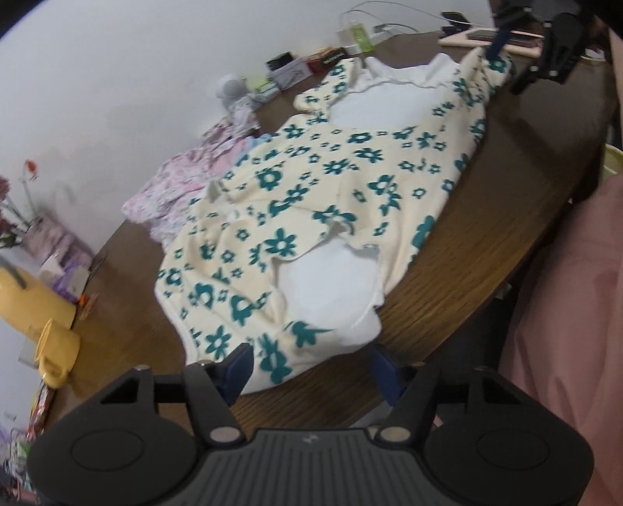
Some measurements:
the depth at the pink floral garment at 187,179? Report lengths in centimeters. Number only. 41.8
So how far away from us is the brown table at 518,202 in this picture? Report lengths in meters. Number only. 0.175
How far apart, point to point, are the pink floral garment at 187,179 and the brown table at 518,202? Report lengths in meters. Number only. 0.447
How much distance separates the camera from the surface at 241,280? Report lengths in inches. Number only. 10.4
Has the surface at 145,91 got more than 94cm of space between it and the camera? no
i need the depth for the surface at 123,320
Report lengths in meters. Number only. 0.360
